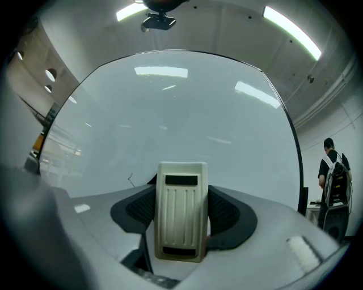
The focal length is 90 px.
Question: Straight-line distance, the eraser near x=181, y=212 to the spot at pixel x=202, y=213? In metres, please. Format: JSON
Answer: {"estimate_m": 0.020}

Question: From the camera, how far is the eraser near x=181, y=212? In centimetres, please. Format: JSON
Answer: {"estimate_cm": 6.7}

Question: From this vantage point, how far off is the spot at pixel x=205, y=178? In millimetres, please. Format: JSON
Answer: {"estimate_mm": 79}

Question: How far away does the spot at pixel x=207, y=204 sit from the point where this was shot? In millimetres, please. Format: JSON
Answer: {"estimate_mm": 70}

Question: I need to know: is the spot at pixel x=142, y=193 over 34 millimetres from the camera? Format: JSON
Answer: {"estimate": true}

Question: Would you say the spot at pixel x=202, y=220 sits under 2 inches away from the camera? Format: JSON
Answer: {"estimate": false}

